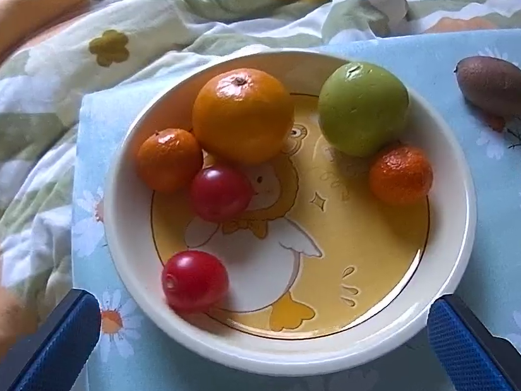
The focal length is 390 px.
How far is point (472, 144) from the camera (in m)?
0.25
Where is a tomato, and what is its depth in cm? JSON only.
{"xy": [195, 280], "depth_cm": 16.9}
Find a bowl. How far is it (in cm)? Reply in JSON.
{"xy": [451, 201], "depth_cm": 19.5}
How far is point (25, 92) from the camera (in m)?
0.49
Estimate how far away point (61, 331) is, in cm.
8.3
